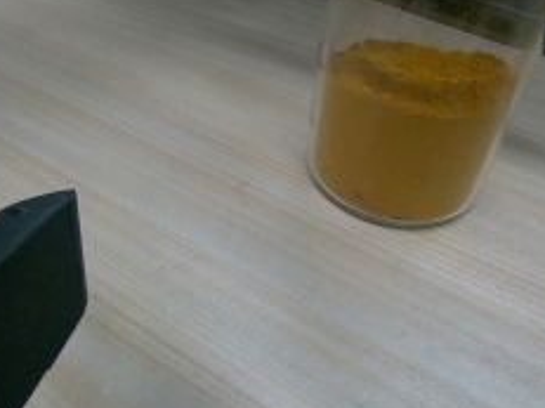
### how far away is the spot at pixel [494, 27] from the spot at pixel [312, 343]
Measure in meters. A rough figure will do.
0.09 meters

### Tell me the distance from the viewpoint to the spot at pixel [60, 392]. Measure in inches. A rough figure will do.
5 inches

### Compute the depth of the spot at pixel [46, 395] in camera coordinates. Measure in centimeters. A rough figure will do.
12 centimeters

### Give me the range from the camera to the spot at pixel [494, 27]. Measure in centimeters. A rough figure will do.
11 centimeters

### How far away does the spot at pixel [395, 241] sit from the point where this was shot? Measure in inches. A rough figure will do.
6 inches

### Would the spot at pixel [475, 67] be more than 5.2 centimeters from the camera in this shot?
yep

